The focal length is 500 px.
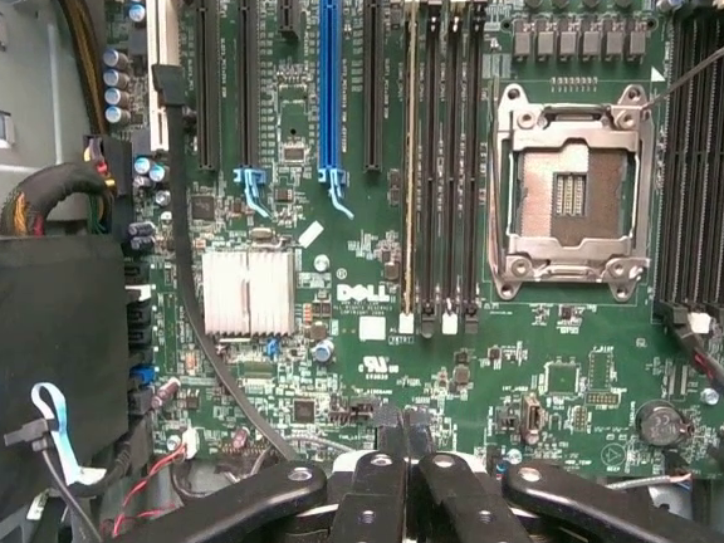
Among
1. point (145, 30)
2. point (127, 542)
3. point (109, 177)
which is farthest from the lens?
point (145, 30)

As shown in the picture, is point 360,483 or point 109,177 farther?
point 109,177

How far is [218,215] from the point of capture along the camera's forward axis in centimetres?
25.8

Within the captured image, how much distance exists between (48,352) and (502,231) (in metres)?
0.202

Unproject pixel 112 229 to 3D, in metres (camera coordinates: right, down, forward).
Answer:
(-0.120, -0.020, 0.240)

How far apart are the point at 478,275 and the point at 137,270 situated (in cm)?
17.5

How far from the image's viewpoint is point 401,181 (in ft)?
0.806

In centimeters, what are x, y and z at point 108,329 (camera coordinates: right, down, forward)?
(-11.6, 2.7, 22.9)

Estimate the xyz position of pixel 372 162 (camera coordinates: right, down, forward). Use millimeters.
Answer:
(5, -53, 241)

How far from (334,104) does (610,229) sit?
0.480ft

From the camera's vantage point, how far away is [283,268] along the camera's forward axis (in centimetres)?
24.8

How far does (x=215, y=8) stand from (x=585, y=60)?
181mm

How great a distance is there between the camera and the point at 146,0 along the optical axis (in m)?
0.241

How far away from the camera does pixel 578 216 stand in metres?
0.237

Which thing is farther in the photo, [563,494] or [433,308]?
[433,308]

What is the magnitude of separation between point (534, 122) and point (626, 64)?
5.2 cm

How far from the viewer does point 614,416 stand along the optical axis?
0.250 m

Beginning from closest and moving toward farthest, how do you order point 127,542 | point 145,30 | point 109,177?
point 127,542, point 109,177, point 145,30

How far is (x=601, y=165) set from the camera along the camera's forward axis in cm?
23.3

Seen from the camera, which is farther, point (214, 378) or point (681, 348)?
point (214, 378)

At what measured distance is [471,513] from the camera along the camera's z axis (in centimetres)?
8.6

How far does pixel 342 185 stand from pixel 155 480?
0.196 meters

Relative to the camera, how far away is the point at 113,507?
0.833 feet
